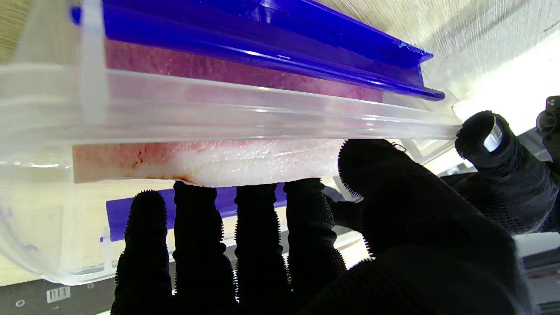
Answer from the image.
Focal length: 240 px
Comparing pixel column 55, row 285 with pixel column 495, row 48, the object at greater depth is pixel column 55, row 285.
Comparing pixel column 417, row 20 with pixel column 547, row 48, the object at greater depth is pixel column 547, row 48.
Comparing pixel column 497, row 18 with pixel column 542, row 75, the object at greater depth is pixel column 542, row 75.
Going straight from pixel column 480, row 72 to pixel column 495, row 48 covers 3.6 cm.
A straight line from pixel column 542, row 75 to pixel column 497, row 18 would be 23.5 cm long.
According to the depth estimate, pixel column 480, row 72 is 22.9 cm from the camera.
